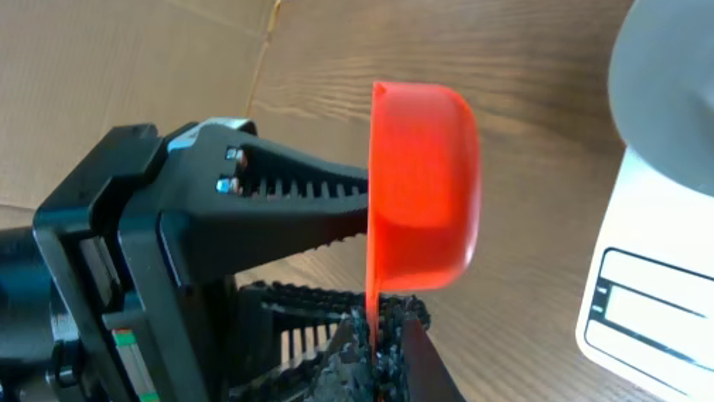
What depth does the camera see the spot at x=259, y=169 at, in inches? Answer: It's roughly 5.9in from the lens.
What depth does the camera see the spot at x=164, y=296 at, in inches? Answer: It's roughly 4.4in from the lens.
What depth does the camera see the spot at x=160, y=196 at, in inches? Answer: It's roughly 4.3in from the lens.
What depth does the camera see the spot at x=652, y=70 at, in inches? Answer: It's roughly 7.7in from the lens.
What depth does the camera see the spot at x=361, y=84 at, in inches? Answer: It's roughly 20.7in from the lens.
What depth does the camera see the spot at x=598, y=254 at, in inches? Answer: It's roughly 9.6in from the lens.
